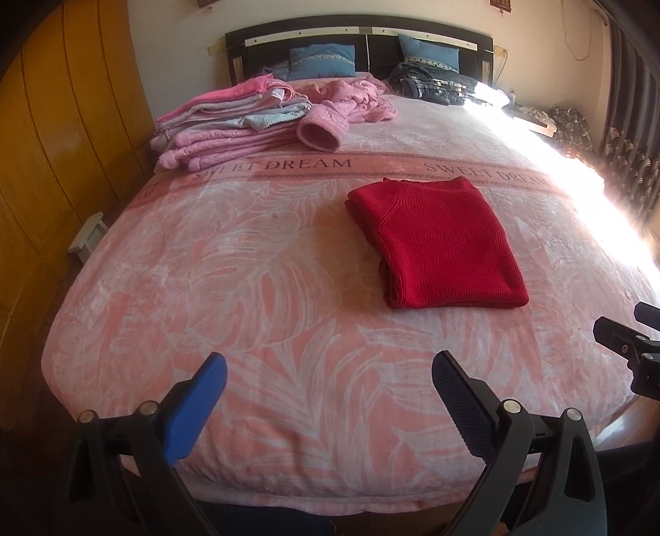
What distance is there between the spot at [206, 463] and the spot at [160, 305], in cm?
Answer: ~22.6 cm
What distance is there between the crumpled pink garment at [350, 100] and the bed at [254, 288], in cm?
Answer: ~81.6 cm
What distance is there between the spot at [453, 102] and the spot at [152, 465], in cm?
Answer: ~156.5 cm
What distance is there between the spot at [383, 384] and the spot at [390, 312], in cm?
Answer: ~8.4 cm
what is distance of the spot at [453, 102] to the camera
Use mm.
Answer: It's 1058 mm away.
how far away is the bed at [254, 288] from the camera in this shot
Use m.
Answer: Somewhere near 0.316 m.
